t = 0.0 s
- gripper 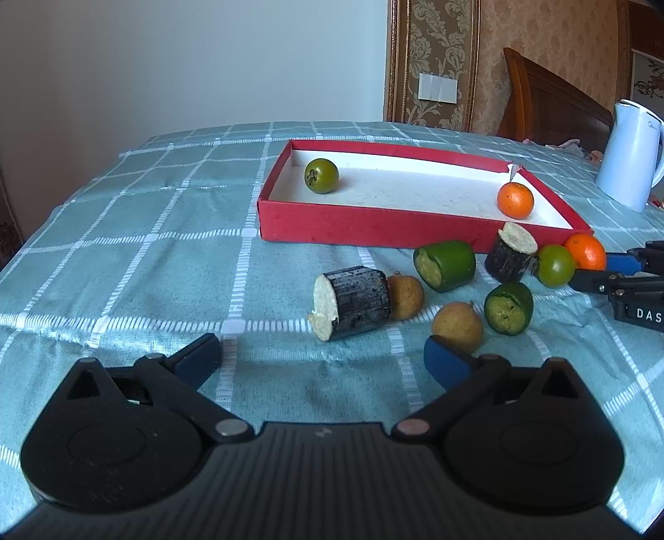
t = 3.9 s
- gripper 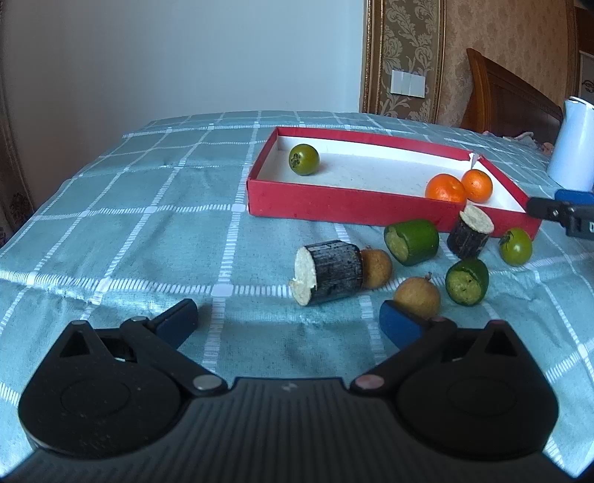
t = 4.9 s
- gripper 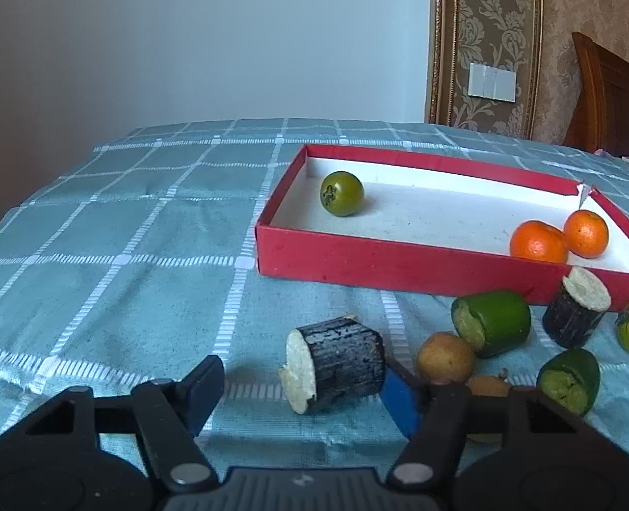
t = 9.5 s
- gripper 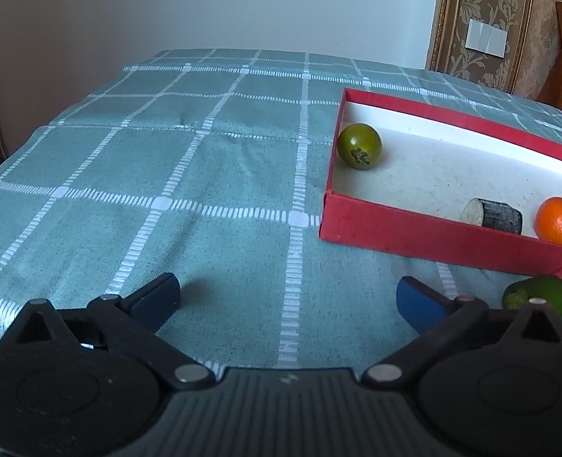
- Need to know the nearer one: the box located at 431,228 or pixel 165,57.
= box located at 431,228
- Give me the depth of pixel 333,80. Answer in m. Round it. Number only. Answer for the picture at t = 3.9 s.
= 0.85
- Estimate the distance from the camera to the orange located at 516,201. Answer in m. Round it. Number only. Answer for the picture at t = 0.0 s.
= 0.28
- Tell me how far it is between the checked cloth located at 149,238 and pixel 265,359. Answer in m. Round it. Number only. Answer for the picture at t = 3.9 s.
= 0.15
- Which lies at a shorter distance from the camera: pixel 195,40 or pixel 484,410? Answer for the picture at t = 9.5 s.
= pixel 484,410
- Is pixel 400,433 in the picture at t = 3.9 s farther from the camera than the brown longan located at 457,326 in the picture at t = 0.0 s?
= no
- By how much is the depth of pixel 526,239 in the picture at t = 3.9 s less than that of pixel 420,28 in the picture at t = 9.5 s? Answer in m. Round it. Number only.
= 0.53
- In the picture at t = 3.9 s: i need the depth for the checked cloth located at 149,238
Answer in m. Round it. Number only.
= 0.21
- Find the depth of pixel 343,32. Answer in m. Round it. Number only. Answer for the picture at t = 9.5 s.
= 0.73
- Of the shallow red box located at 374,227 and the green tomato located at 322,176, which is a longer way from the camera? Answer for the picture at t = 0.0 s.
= green tomato
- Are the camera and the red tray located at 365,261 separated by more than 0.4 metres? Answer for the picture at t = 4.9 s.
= no
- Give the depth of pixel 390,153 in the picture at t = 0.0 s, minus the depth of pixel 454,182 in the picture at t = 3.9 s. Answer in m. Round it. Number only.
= 0.13
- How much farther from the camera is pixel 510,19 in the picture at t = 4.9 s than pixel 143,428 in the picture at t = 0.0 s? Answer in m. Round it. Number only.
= 0.74
